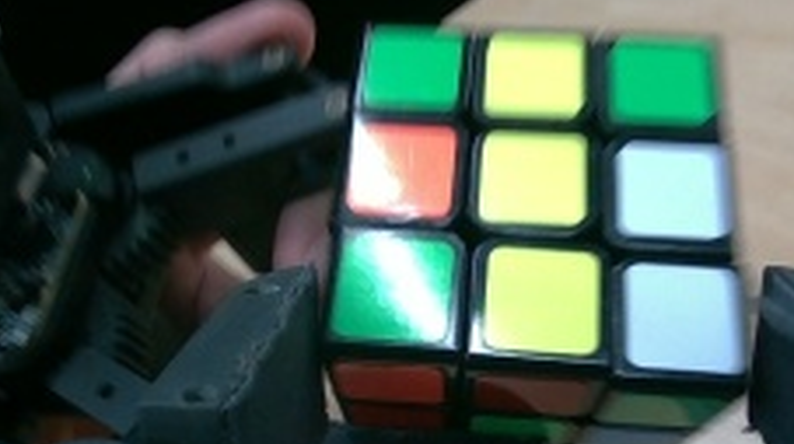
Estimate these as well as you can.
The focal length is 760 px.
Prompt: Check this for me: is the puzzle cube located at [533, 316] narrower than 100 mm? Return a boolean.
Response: true

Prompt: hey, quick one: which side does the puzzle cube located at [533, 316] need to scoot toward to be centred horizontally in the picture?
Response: left

